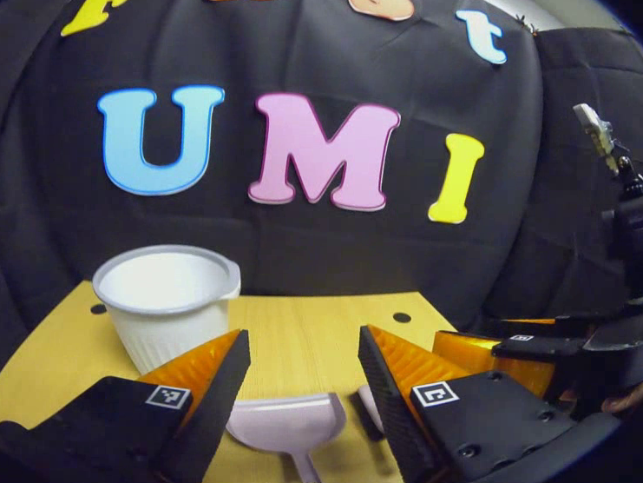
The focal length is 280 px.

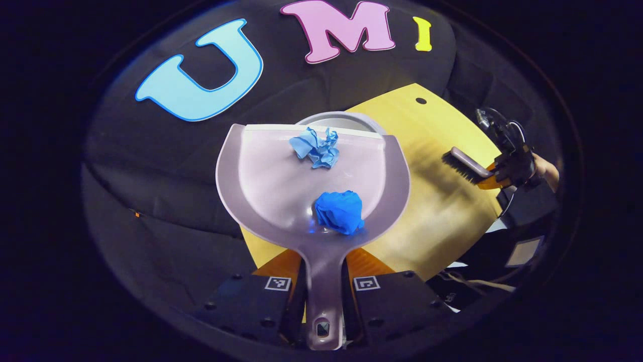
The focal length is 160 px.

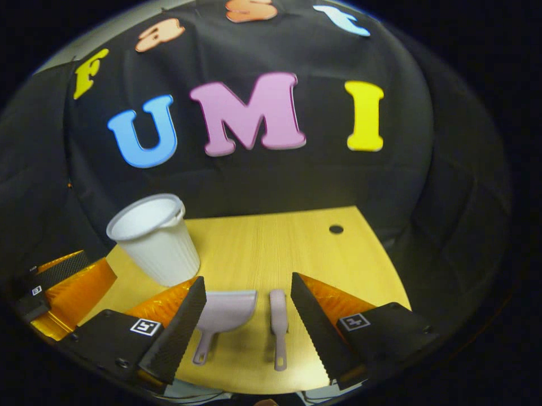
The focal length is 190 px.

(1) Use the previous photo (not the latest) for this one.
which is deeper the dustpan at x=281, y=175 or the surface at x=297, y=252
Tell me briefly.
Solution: I'd go with the dustpan at x=281, y=175.
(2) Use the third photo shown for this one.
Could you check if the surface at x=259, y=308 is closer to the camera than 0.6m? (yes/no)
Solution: yes
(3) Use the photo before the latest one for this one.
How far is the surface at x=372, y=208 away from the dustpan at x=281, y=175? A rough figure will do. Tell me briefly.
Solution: About 0.11m, straight-line.
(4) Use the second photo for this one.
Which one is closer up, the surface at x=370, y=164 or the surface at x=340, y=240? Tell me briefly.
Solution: I'd say the surface at x=340, y=240.
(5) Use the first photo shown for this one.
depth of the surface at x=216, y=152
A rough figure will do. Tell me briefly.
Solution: It's 0.49m away.
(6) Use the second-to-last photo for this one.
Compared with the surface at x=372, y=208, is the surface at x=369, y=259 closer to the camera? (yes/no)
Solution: yes
